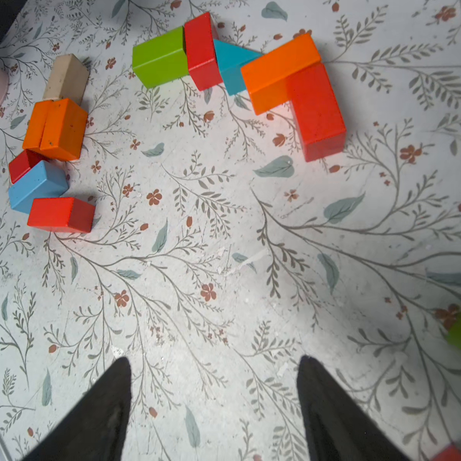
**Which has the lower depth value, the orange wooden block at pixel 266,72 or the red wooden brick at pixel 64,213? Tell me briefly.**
The orange wooden block sits closer.

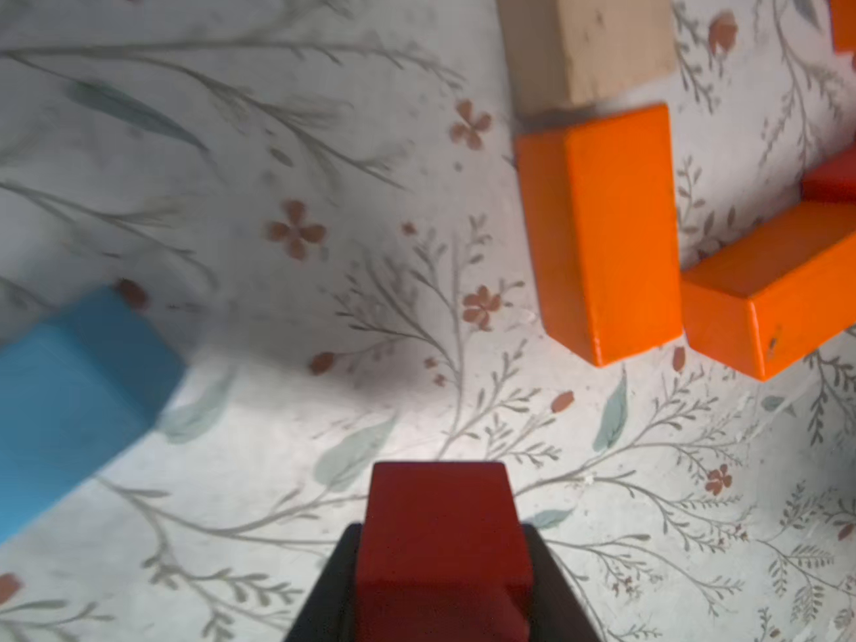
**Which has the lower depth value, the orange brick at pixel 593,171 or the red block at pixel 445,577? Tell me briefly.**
The red block sits closer.

